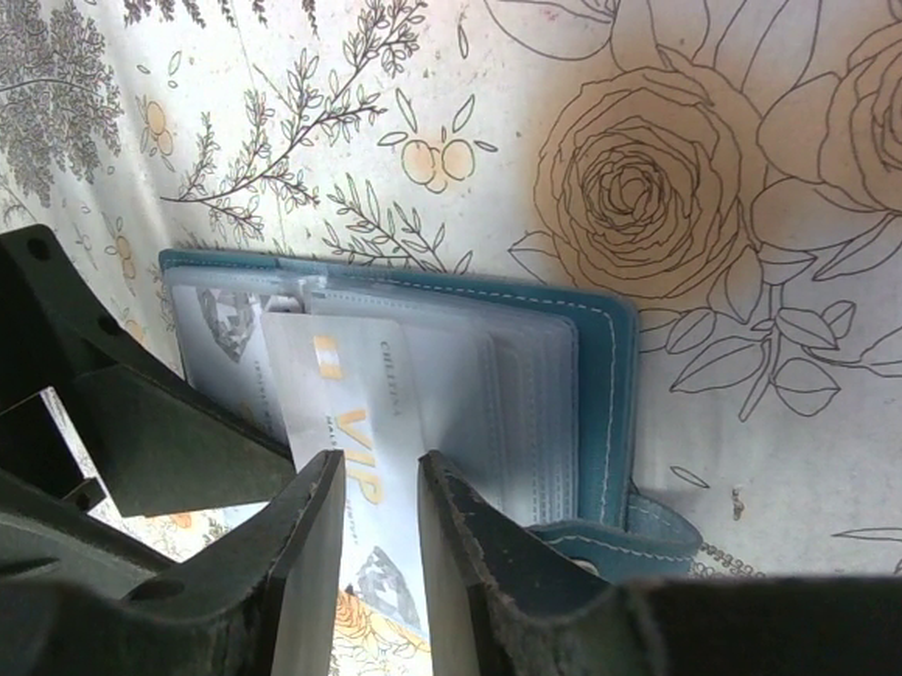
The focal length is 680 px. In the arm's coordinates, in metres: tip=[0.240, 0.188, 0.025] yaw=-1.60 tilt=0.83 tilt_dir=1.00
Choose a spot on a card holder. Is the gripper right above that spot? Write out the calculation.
Card holder: at (605, 390)
Going straight down, the gripper lands at: (409, 445)
Gap right in the image ≈ 0.039 m
Gap up in the image ≈ 0.024 m
Image right, in the arm's axes = (cos(yaw), sin(yaw)) = (cos(-1.60), sin(-1.60)) = (-0.029, -1.000)
Image up, in the arm's axes = (-sin(yaw), cos(yaw)) = (1.000, -0.029)
Move = gap right × image right + gap up × image up = 0.039 × (-0.029, -1.000) + 0.024 × (1.000, -0.029) = (0.023, -0.040) m
Target = tip + move = (0.240, 0.188) + (0.023, -0.040) = (0.263, 0.148) m
Distance to move = √(0.023² + (-0.040)²) = 0.046 m
Lined up (within 0.02 m)? 0.046 ≥ 0.02, so no
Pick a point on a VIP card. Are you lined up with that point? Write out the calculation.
VIP card: at (339, 390)
Going straight down, the gripper lands at: (409, 445)
Gap right in the image ≈ -0.023 m
Gap up in the image ≈ 0.006 m
Image right, in the arm's axes = (cos(yaw), sin(yaw)) = (cos(-1.60), sin(-1.60)) = (-0.029, -1.000)
Image up, in the arm's axes = (-sin(yaw), cos(yaw)) = (1.000, -0.029)
Move = gap right × image right + gap up × image up = -0.023 × (-0.029, -1.000) + 0.006 × (1.000, -0.029) = (0.007, 0.023) m
Target = tip + move = (0.240, 0.188) + (0.007, 0.023) = (0.247, 0.211) m
Distance to move = √(0.007² + 0.023²) = 0.024 m
Lined up (within 0.02 m)? 0.024 ≥ 0.02, so no
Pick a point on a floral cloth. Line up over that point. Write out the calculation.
Floral cloth: at (809, 187)
Going straight down, the gripper lands at: (409, 445)
Gap right in the image ≈ 0.063 m
Gap up in the image ≈ 0.065 m
Image right, in the arm's axes = (cos(yaw), sin(yaw)) = (cos(-1.60), sin(-1.60)) = (-0.029, -1.000)
Image up, in the arm's axes = (-sin(yaw), cos(yaw)) = (1.000, -0.029)
Move = gap right × image right + gap up × image up = 0.063 × (-0.029, -1.000) + 0.065 × (1.000, -0.029) = (0.063, -0.065) m
Target = tip + move = (0.240, 0.188) + (0.063, -0.065) = (0.303, 0.123) m
Distance to move = √(0.063² + (-0.065)²) = 0.091 m
Lined up already (within 0.02 m)? 0.091 ≥ 0.02, so no
